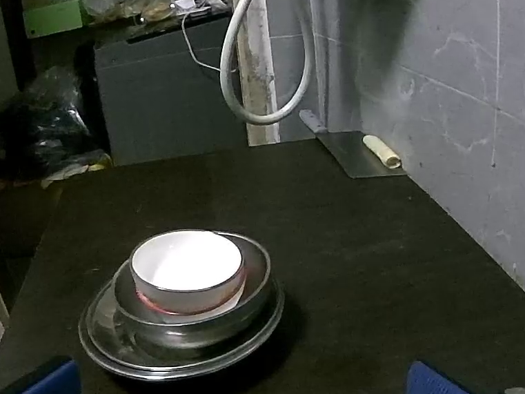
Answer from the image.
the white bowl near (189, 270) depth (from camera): 37.9 centimeters
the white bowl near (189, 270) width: 8.2 centimeters
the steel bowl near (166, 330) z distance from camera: 35.4 centimeters
